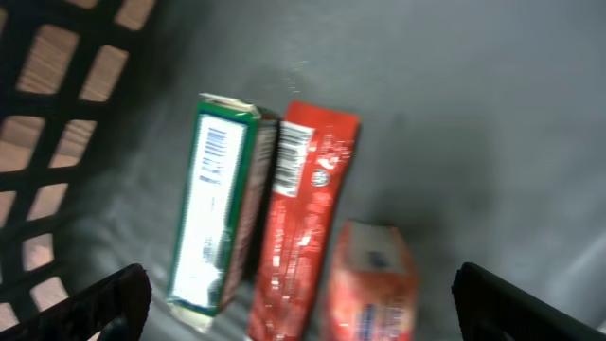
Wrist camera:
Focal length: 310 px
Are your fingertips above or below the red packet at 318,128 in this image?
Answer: below
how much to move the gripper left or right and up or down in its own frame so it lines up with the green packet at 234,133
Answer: left 2.6 cm and up 3.3 cm
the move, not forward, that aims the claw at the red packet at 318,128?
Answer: right 0.8 cm and up 2.9 cm
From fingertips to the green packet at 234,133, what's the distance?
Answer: about 6.1 cm
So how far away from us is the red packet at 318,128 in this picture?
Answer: about 13.8 cm
